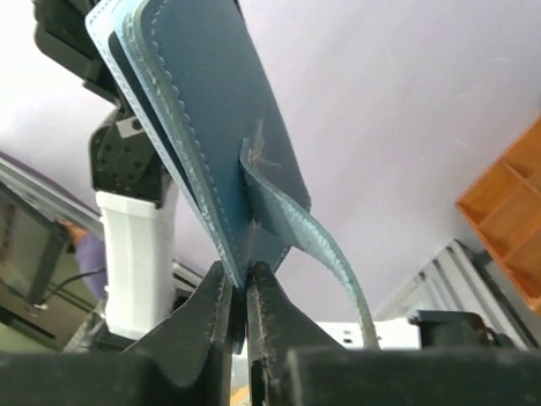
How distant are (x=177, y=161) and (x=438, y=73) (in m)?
0.635

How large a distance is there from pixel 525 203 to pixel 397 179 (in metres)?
0.172

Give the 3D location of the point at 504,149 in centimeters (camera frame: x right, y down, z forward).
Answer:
(33.0, -7.5, 72.1)

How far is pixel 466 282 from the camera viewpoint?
0.704m

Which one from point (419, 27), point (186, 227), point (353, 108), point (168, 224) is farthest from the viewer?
point (186, 227)

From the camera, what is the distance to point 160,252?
0.425m

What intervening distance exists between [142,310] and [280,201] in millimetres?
364

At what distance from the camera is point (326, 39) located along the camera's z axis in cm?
65.8

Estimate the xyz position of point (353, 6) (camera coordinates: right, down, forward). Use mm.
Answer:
(104, -249, 641)

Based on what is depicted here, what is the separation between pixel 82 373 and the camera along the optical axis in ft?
0.107

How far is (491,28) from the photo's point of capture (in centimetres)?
65.2

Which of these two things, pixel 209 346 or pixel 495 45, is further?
pixel 495 45

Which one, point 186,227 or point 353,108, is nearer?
point 353,108

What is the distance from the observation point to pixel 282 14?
64.5 centimetres

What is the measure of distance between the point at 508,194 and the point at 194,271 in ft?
1.567

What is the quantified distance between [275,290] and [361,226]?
0.674 metres

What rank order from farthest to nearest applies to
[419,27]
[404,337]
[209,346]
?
[419,27] → [404,337] → [209,346]

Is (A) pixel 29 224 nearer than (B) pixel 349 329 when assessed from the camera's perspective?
No

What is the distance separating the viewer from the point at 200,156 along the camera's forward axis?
0.115 metres

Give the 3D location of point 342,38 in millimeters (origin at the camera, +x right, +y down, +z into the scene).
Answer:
(93, -213, 657)

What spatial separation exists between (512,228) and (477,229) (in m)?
0.042

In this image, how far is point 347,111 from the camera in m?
0.699

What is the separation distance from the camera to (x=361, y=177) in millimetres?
742
